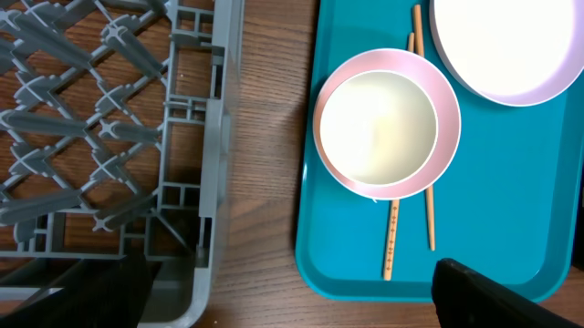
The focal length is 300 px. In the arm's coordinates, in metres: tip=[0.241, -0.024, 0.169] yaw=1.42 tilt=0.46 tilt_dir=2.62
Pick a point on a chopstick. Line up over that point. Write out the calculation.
Chopstick: pixel (432, 245)
Going straight down, the gripper lands at: (256, 196)
Error right in the image: about 0.177 m
Error up in the image: about -0.052 m
Image right, in the arm's axes = (cos(yaw), sin(yaw)) = (cos(1.42), sin(1.42)) = (0.150, 0.989)
Image up, in the arm's axes = (-sin(yaw), cos(yaw)) = (-0.989, 0.150)
Move = error right * image right + error up * image up = 0.177 * (0.150, 0.989) + (-0.052) * (-0.989, 0.150) = (0.078, 0.167) m
New position = tip + move = (0.241, -0.024) + (0.078, 0.167) = (0.319, 0.143) m
Length of the move = sqrt(0.078^2 + 0.167^2) = 0.184 m
Already lined up (within 0.02 m)? 0.184 >= 0.02, so no
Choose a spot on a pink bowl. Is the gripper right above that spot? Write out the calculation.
Pink bowl: pixel (396, 60)
Going straight down, the gripper lands at: (256, 196)
Error right in the image: about 0.106 m
Error up in the image: about 0.113 m
Image right, in the arm's axes = (cos(yaw), sin(yaw)) = (cos(1.42), sin(1.42)) = (0.150, 0.989)
Image up, in the arm's axes = (-sin(yaw), cos(yaw)) = (-0.989, 0.150)
Move = error right * image right + error up * image up = 0.106 * (0.150, 0.989) + 0.113 * (-0.989, 0.150) = (-0.096, 0.122) m
New position = tip + move = (0.241, -0.024) + (-0.096, 0.122) = (0.145, 0.098) m
Length of the move = sqrt((-0.096)^2 + 0.122^2) = 0.155 m
Lined up (within 0.02 m)? 0.155 >= 0.02, so no
